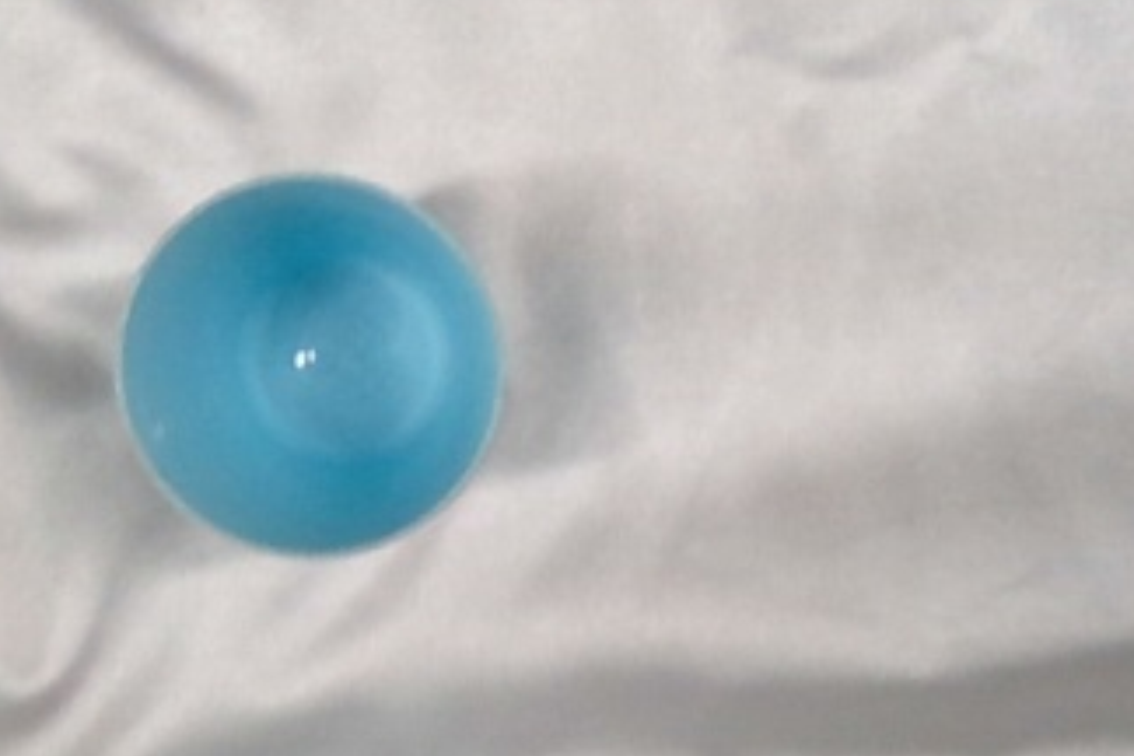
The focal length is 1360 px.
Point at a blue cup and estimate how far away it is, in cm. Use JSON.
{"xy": [309, 344], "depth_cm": 34.5}
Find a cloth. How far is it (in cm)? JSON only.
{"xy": [978, 40], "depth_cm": 35.0}
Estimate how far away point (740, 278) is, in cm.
35.2
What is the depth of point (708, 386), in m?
0.353
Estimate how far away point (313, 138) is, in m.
0.346
